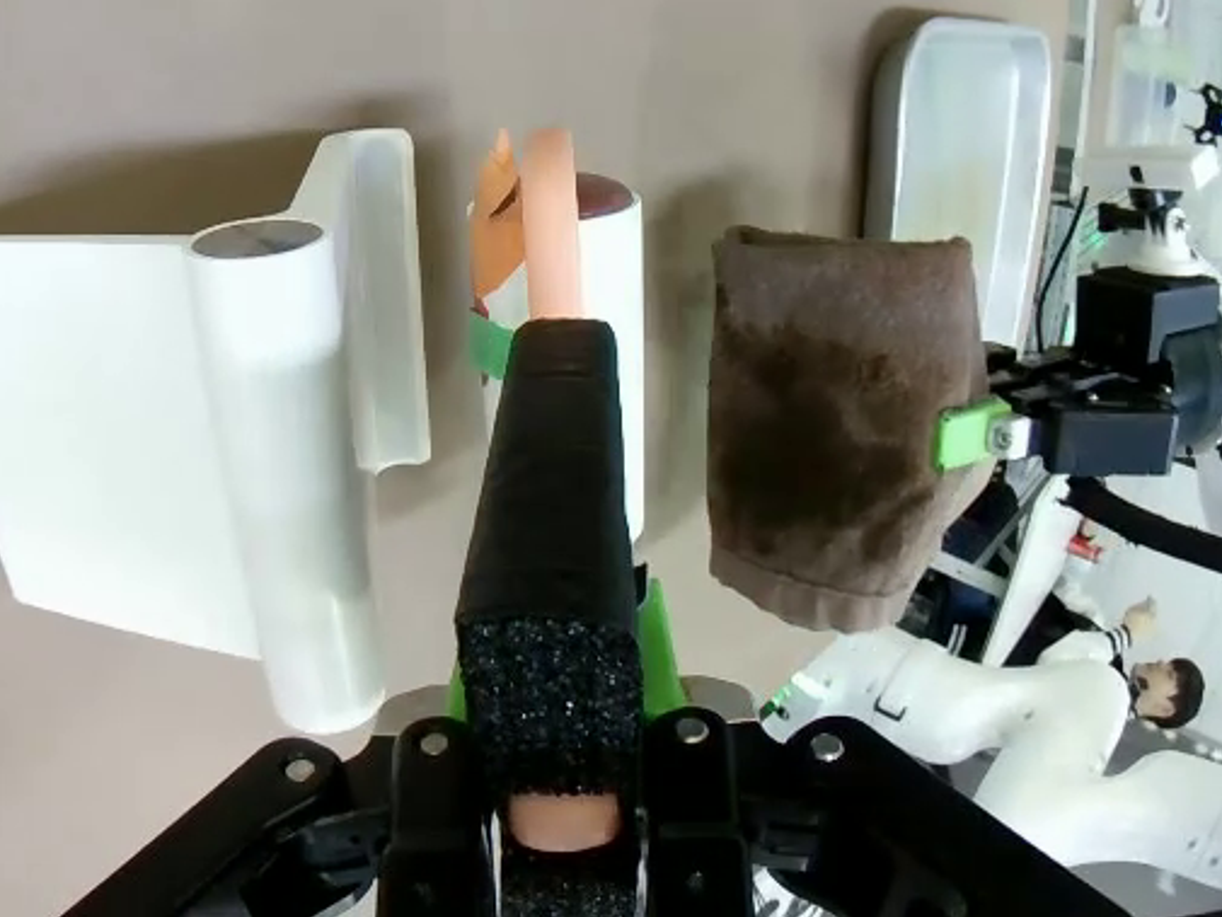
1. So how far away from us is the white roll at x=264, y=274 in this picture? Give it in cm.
13.6
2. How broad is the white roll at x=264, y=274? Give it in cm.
2.4
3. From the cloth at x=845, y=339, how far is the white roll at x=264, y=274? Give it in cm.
24.2
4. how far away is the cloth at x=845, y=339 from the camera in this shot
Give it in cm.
31.0
